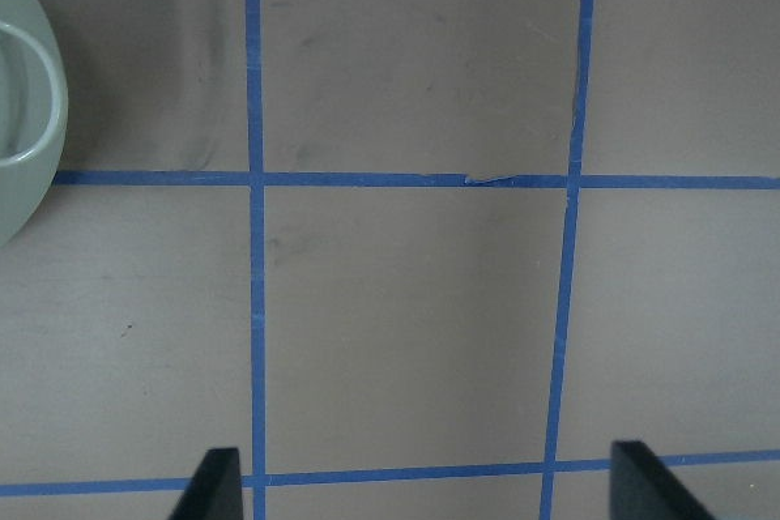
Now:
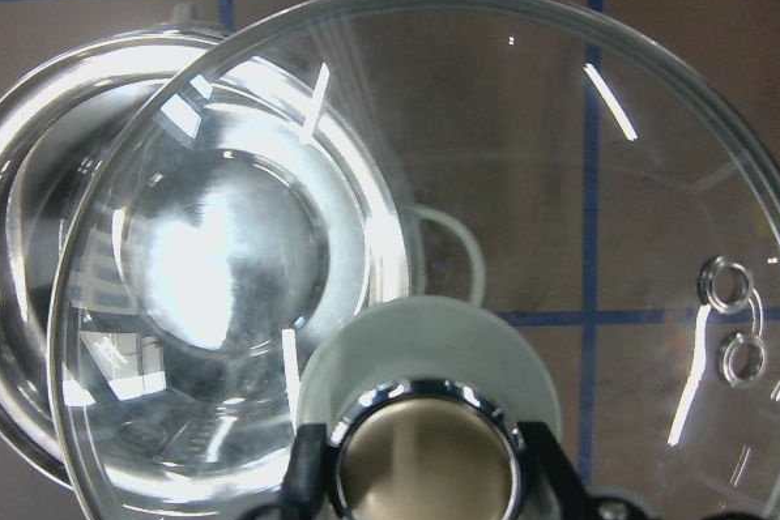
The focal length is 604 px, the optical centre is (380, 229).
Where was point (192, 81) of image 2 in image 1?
out of view
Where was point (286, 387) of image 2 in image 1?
out of view
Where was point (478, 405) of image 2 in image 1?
out of view
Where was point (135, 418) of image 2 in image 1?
out of view
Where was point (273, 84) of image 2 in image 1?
out of view
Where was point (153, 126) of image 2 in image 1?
out of view
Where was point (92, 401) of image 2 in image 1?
out of view
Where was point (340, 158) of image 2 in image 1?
out of view
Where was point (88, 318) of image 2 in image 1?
out of view
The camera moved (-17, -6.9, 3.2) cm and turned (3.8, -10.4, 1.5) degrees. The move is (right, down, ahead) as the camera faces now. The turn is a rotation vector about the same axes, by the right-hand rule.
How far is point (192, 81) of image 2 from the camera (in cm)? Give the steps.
Same point in image 1: out of view, so can't triangulate
Estimated depth ≈ 21.1 cm
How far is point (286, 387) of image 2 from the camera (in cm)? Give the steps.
Same point in image 1: out of view, so can't triangulate
Estimated depth ≈ 28.8 cm
